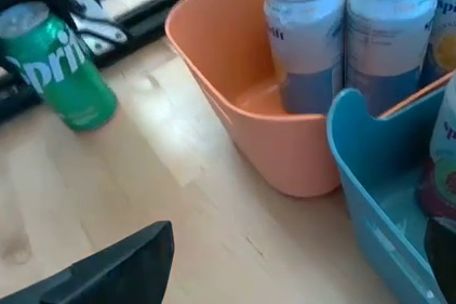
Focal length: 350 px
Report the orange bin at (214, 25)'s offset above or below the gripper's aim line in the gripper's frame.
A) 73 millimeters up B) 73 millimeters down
A
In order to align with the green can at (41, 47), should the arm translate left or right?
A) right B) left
B
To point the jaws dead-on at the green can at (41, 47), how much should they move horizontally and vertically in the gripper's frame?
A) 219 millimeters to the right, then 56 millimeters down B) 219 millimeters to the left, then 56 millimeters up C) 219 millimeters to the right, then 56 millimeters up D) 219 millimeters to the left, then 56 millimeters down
B
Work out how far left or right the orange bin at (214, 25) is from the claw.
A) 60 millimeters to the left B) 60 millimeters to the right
A
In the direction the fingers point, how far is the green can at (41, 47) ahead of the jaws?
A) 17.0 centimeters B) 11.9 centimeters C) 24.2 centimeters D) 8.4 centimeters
C
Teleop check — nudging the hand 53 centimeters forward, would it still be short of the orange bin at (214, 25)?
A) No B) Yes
A
